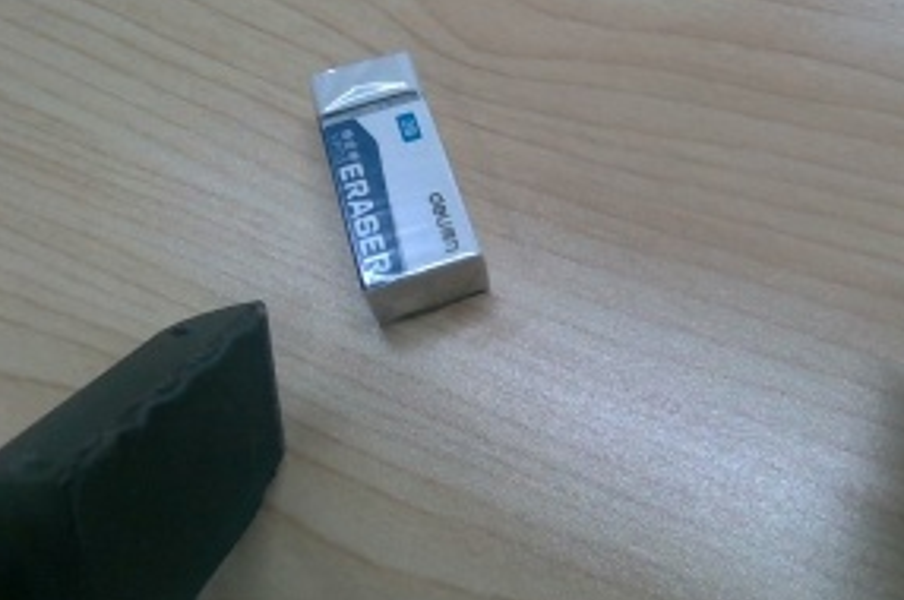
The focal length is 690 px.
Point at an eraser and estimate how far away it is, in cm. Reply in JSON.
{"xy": [399, 187], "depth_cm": 10.3}
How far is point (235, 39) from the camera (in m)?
0.133
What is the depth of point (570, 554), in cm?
9.1
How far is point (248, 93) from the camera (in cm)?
12.7
